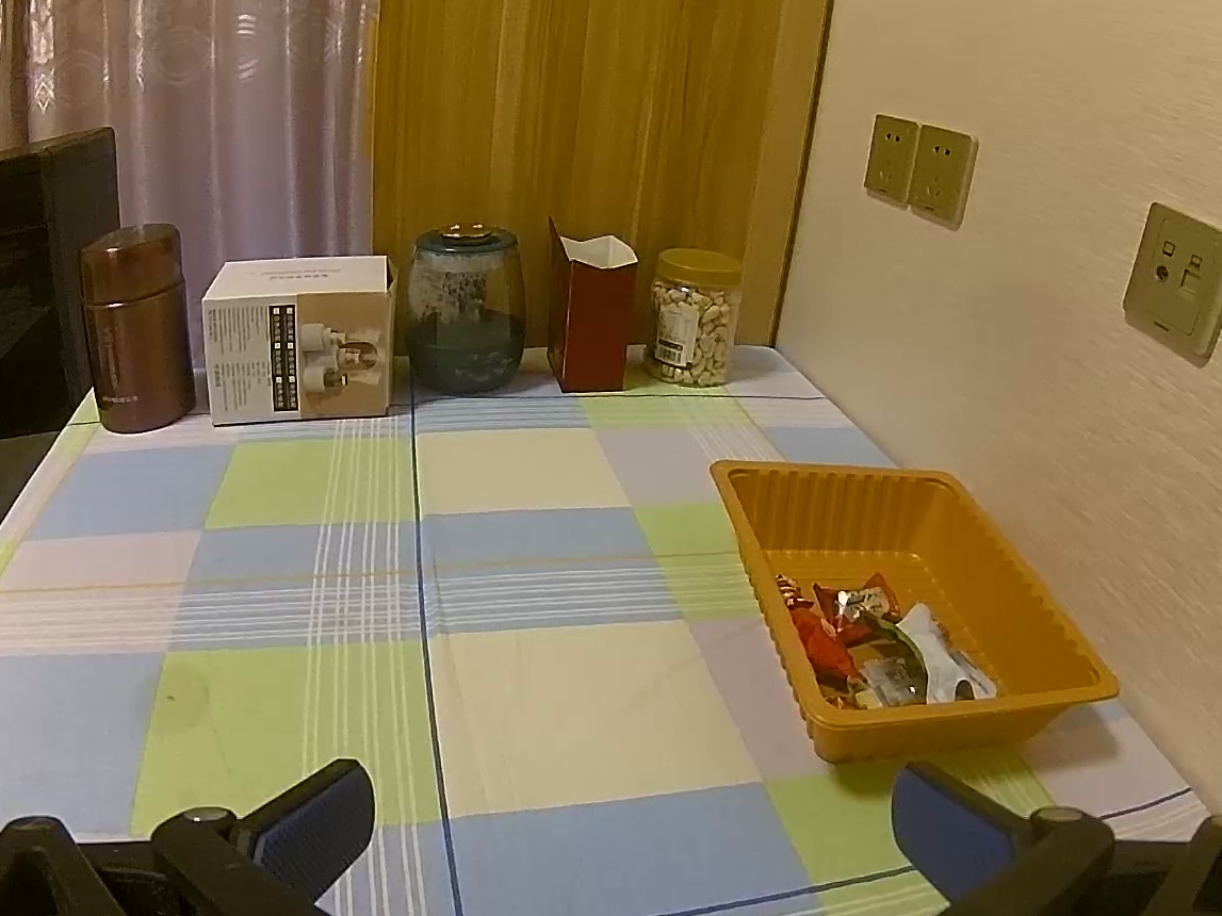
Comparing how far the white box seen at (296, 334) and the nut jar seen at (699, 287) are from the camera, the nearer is the white box.
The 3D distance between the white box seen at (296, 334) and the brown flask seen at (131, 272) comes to 18.1 cm.
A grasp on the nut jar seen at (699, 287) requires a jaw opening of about 9.1 cm.
